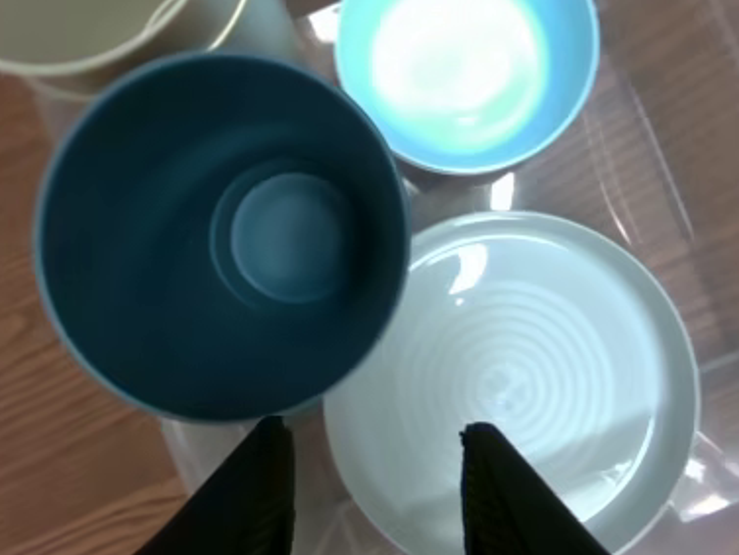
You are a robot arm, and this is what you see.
(1) Could you work out how far sideways the hand needs to shift to line up with the blue cup @ [151, 257] in inches? Round it. Just the number. Count right as positive.
Solution: -3
(2) what's the side-to-side gap from the fingers to the container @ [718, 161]
(Unit: inches) Round it. Just the number. Use signs: + is right.
Solution: 7
(3) what depth is the blue cup @ [151, 257] at
(Unit: inches) Round it. Just the number.
Solution: 8
